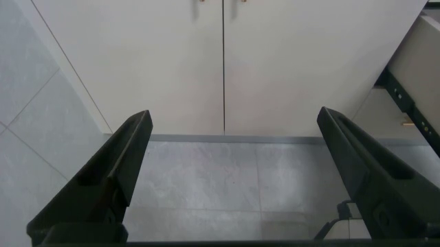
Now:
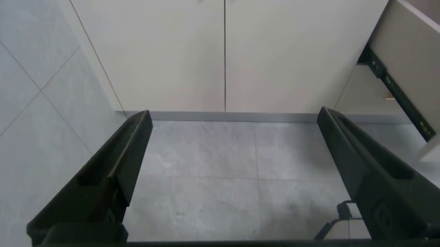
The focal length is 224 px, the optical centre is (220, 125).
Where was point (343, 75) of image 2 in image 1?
[357, 100]
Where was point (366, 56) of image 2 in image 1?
[384, 80]
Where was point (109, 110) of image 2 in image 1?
[96, 133]
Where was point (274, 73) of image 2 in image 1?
[280, 97]
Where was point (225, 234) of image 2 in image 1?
out of view
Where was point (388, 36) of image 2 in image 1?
[414, 61]
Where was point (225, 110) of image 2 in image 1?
[224, 132]
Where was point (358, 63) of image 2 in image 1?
[376, 85]
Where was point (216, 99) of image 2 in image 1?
[215, 123]
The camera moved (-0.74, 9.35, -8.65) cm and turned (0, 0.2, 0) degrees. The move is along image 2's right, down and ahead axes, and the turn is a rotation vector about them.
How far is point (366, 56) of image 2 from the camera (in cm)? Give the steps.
Match in image 1: (384, 80)
Lens distortion: small
With the camera's turn undone = (384, 80) rotated by (0, -0.2, 0) degrees = (383, 80)
Parallax in y = 80 − 56 = 24 px
Pixels from centre = 80 − 125 = -45 px
Depth = (focal length × move down − pixels from centre × move ahead) ÷ parallax = (224 × 9.35 − (-45) × (-8.65)) ÷ 24 = (2094.4 − 389.25) ÷ 24 = 1705.15 ÷ 24 = 71.0 cm
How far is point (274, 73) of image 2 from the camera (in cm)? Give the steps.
Match in image 1: (280, 97)
Lens distortion: small
With the camera's turn undone = (280, 97) rotated by (0, -0.2, 0) degrees = (279, 97)
Parallax in y = 97 − 73 = 24 px
Pixels from centre = 97 − 125 = -28 px
Depth = (focal length × move down − pixels from centre × move ahead) ÷ parallax = (224 × 9.35 − (-28) × (-8.65)) ÷ 24 = (2094.4 − 242.2) ÷ 24 = 1852.2 ÷ 24 = 77.2 cm
